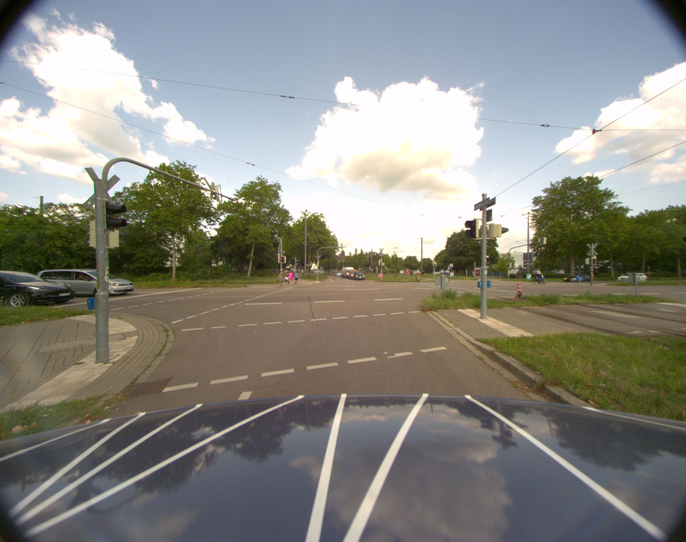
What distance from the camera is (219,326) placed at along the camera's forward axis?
7.49m

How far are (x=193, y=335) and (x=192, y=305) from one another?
591 cm

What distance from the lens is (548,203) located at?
4232cm

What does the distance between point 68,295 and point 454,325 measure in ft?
54.5

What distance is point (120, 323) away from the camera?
7.90m

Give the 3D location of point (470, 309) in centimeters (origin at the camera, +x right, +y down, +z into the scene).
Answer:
(474, 133, 904)

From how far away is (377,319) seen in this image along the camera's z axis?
8.02 m

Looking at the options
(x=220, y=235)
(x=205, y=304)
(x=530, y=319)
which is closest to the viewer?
(x=530, y=319)

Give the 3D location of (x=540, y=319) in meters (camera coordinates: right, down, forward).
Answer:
(6.32, 1.48, 7.76)

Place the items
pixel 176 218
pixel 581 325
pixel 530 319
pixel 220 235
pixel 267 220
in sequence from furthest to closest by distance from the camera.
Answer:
pixel 220 235
pixel 267 220
pixel 176 218
pixel 530 319
pixel 581 325

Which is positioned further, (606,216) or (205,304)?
(606,216)

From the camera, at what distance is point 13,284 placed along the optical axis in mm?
11138

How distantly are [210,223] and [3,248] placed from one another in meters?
20.2

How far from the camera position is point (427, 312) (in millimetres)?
8451

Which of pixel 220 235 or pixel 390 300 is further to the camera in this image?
pixel 220 235

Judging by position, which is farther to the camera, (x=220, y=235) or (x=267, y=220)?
(x=220, y=235)

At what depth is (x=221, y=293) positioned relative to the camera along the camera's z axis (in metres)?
16.6

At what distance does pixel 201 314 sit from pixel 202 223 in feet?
71.4

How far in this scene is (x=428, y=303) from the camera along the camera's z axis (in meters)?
10.0

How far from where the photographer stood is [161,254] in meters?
31.7

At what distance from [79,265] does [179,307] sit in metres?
30.8

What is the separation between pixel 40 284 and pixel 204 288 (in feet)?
30.9

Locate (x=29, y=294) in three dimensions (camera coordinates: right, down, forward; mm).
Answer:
(-13190, 888, 10102)
